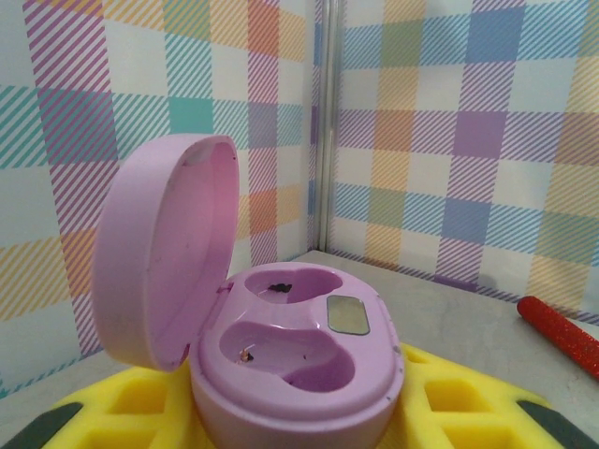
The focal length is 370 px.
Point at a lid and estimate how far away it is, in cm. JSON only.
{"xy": [165, 234], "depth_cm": 7.4}
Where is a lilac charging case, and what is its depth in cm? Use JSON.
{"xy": [290, 345], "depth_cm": 7.2}
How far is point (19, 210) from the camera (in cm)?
42.0
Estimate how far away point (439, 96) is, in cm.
74.7
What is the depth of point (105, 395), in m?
0.063
